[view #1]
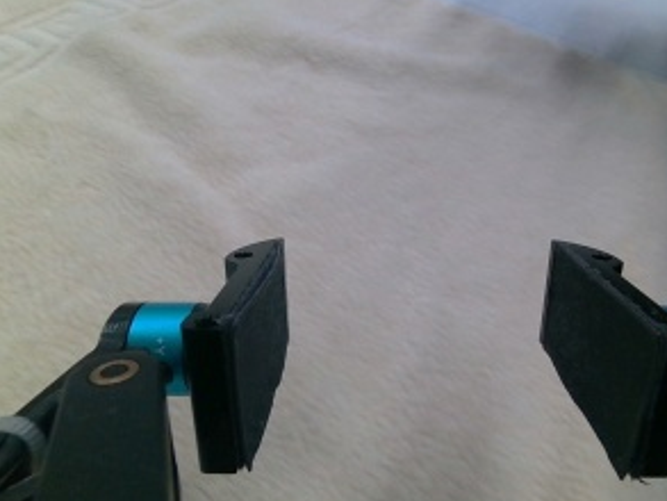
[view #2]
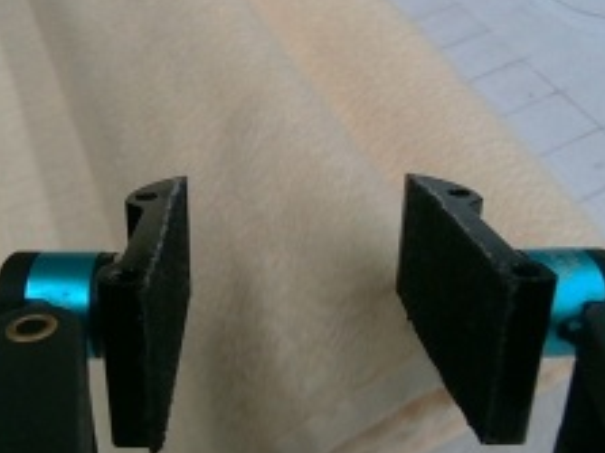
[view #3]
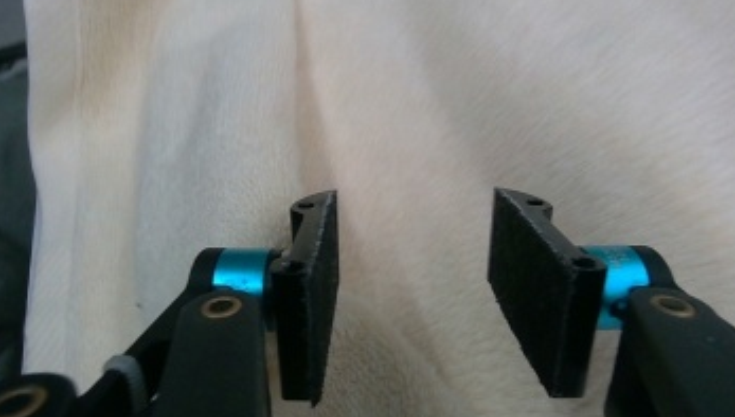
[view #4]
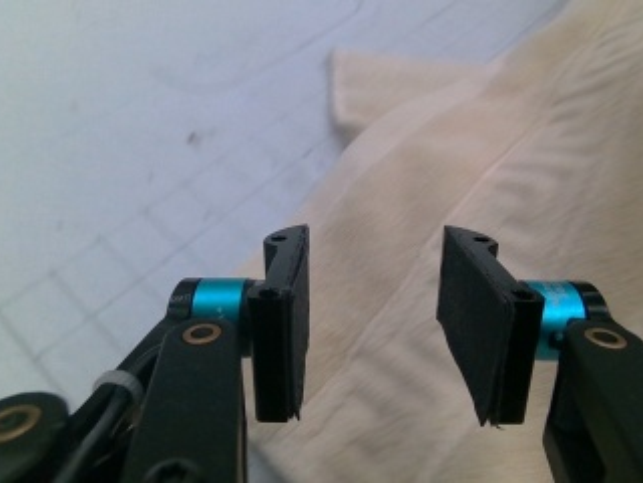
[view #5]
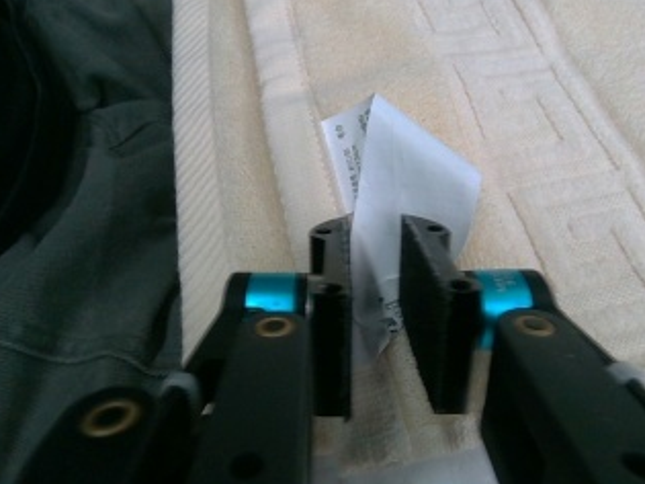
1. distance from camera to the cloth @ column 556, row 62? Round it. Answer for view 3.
I'd estimate 16 centimeters.
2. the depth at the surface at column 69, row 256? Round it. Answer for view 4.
I'd say 16 centimeters.
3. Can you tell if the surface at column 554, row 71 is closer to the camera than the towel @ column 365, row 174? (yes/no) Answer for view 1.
No.
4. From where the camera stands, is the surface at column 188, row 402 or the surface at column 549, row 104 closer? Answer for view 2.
The surface at column 188, row 402 is closer.
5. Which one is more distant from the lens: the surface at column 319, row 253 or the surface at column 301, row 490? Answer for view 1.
The surface at column 319, row 253, it's more distant.
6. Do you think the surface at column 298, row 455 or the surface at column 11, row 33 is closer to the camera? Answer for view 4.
I'd say the surface at column 298, row 455.
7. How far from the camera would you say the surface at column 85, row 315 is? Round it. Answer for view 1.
17 centimeters or so.
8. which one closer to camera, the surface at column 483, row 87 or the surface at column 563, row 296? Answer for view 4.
It's the surface at column 563, row 296.
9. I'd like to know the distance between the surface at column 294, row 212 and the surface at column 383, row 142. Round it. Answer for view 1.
roughly 6 centimeters
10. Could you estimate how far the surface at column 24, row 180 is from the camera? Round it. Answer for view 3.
The surface at column 24, row 180 sits about 29 centimeters away.
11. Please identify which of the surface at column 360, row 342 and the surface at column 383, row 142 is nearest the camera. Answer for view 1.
Should be the surface at column 360, row 342.
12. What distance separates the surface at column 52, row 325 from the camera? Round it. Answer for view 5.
Estimated at 18 centimeters.
